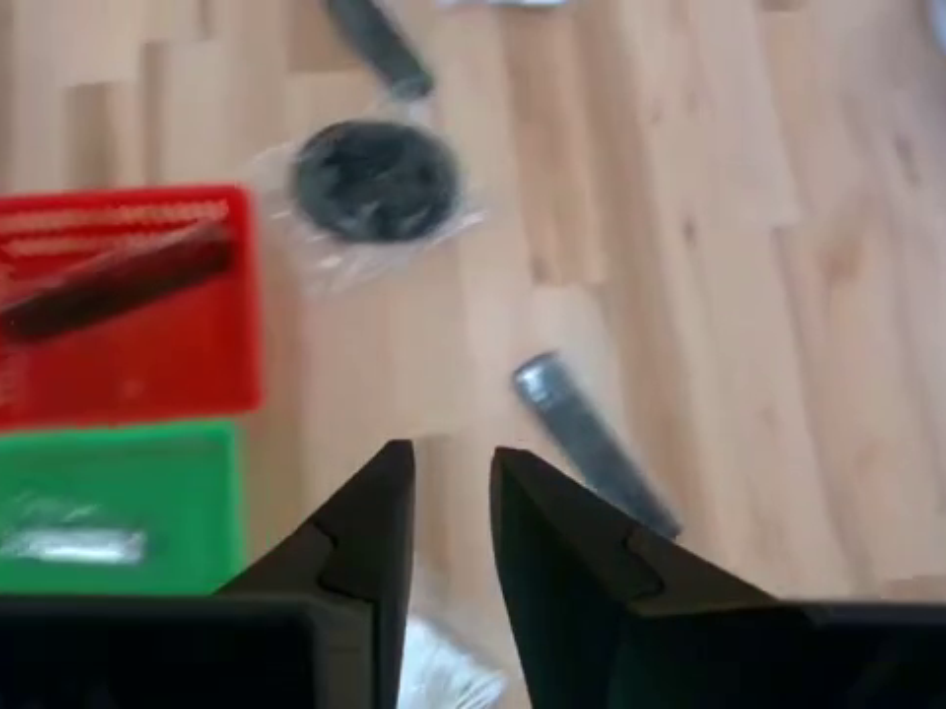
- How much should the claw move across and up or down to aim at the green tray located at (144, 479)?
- 143 millimeters left, 125 millimeters down
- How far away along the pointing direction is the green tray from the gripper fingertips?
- roughly 200 millimeters
